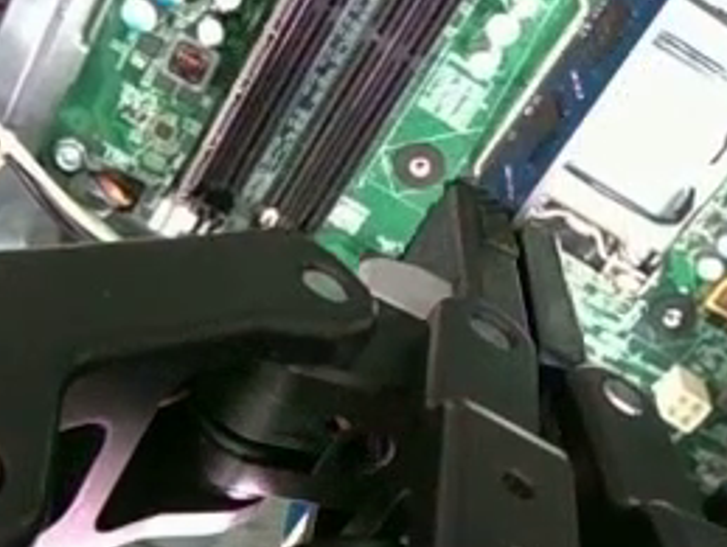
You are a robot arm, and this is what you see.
Quick one: depth of the spot at pixel column 312, row 270?
A) 12.2 centimeters B) 7.9 centimeters C) 18.6 centimeters D) 5.2 centimeters
A
What depth would a depth sensor at the camera report for the spot at pixel column 357, row 335?
A) 8.1 centimeters B) 5.7 centimeters C) 11.6 centimeters D) 16.6 centimeters
C
For this image, is the spot at pixel column 122, row 489 less than 23 centimeters away from the camera?
A) No B) Yes
B
In this picture, how far from the camera is the spot at pixel column 694, row 349?
A) 28.3 centimeters B) 15.7 centimeters
A
For this image, determine the depth of the spot at pixel column 414, row 416.
A) 2.4 centimeters B) 5.1 centimeters C) 10.9 centimeters
C
